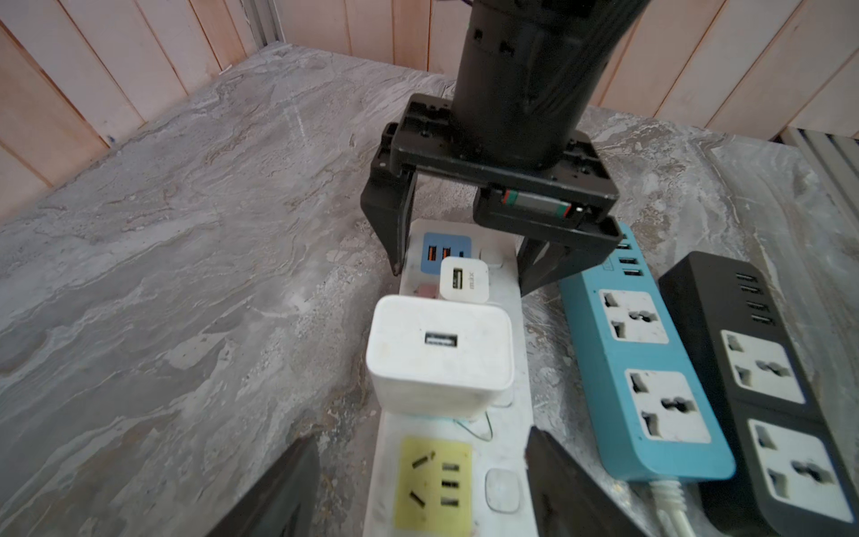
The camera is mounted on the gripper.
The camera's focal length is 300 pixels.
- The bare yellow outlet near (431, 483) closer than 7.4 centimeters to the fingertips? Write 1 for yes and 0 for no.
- 1
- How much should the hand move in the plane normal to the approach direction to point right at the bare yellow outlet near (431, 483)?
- right by 0.5 centimeters and down by 5.3 centimeters
